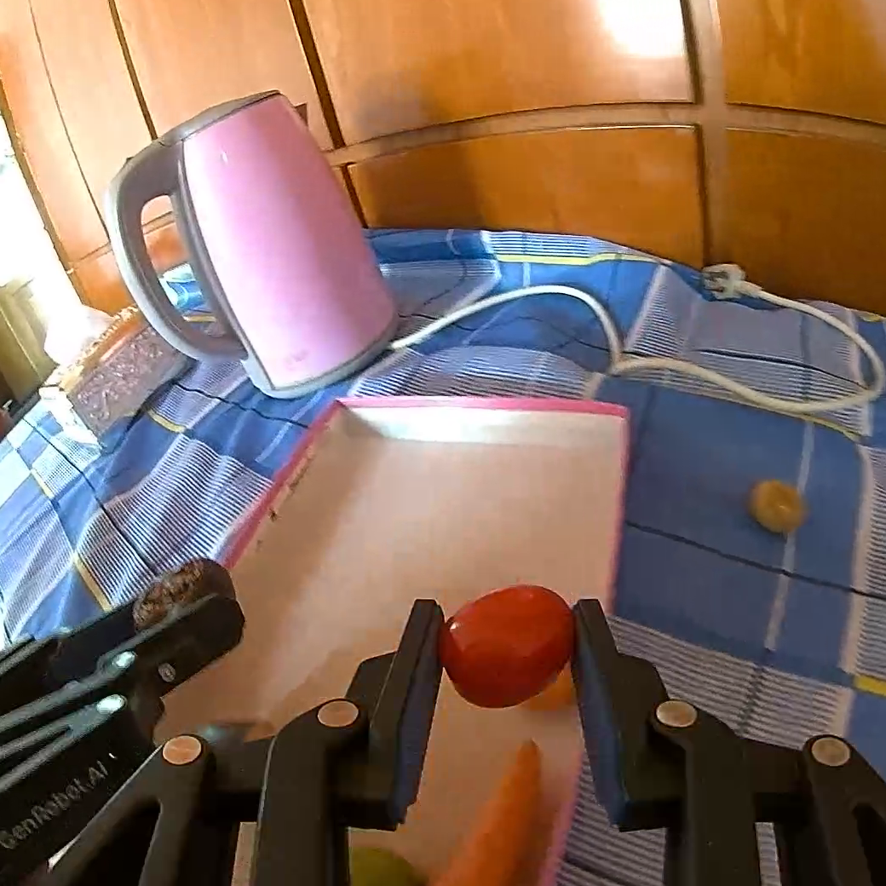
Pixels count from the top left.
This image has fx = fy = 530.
### Which side of the pink kettle @ (282,261), left or right from the camera's view, is farther from the carrot @ (495,849) for a hand to reach in?
A: left B: right
A

### Shifting the red tomato @ (509,642) which way, left or right in the camera view, would widen the horizontal gap between it and the pink kettle @ (282,261)?
A: right B: left
A

### Which of the red tomato @ (509,642) or the carrot @ (495,849) would a wiper moving upward from the image's bottom border reach sooner?
A: the carrot B: the red tomato
A

### Would someone be mistaken to describe the pink kettle @ (282,261) as bigger than the red tomato @ (509,642)?
A: yes B: no
B

